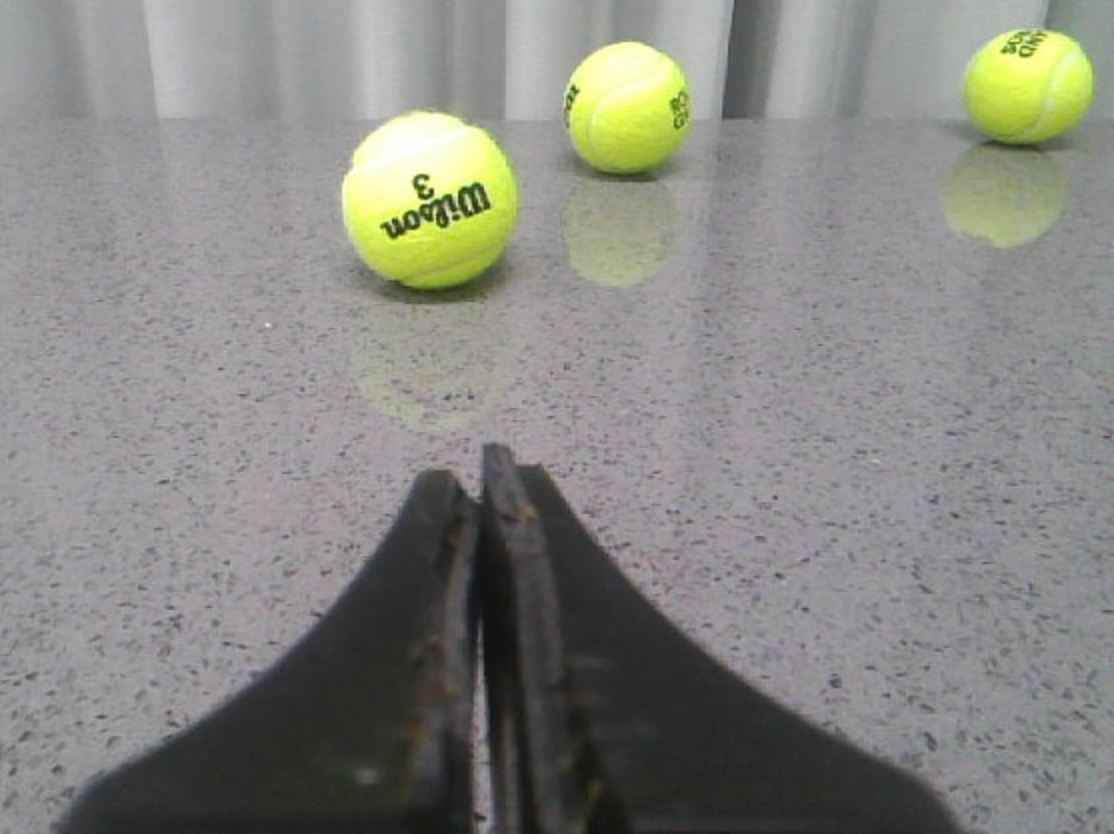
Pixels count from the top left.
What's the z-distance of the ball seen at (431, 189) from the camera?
35.0 centimetres

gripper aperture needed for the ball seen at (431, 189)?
6.3 centimetres

